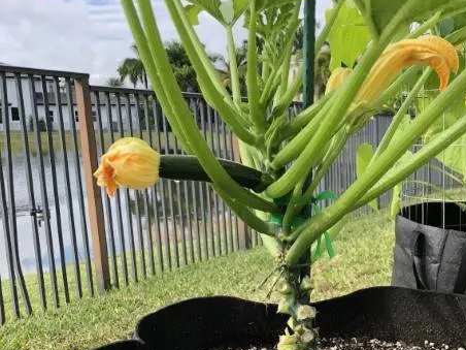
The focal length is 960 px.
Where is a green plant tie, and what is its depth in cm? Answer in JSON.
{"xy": [301, 220], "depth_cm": 97.4}
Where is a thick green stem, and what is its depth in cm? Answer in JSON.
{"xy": [432, 115], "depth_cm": 82.2}
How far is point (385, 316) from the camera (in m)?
1.179
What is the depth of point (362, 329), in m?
1.193
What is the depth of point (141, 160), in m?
0.826
